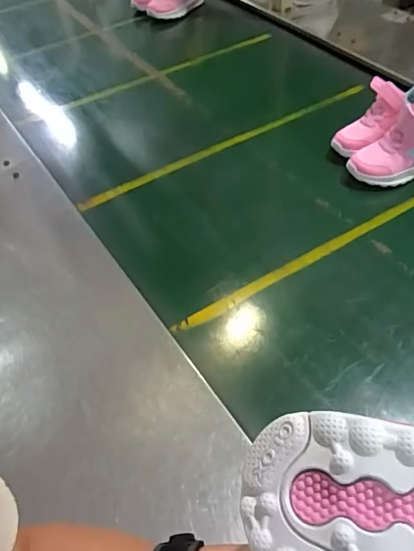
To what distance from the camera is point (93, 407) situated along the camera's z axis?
0.57m

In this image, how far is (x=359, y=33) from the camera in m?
2.08

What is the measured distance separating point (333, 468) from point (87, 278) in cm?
57.4

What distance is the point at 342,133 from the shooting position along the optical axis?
875mm

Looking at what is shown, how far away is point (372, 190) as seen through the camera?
0.82m

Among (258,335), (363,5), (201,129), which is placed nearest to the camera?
(258,335)

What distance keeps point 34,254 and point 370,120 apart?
63.2 centimetres

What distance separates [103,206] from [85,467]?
1.576ft

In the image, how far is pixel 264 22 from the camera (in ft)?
4.23

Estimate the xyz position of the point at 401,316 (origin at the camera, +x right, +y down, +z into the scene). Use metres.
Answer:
(0.277, 0.060, 0.651)

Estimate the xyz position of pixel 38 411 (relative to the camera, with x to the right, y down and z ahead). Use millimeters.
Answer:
(-212, 172, 570)

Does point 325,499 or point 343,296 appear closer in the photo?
point 325,499

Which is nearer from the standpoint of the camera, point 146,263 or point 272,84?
point 146,263

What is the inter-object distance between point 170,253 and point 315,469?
2.197ft

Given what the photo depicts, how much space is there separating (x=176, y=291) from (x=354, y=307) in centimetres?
32.6

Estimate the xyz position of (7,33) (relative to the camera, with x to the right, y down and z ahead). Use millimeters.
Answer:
(-559, -673, 1376)

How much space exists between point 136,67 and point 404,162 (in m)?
0.69

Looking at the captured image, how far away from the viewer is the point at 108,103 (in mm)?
1086

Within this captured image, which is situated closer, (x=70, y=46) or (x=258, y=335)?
(x=258, y=335)

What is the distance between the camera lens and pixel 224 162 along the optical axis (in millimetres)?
896

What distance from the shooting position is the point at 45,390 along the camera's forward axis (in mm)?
590

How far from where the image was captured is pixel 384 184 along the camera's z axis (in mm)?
810

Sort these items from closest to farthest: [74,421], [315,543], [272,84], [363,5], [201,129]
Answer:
[315,543] → [74,421] → [201,129] → [272,84] → [363,5]
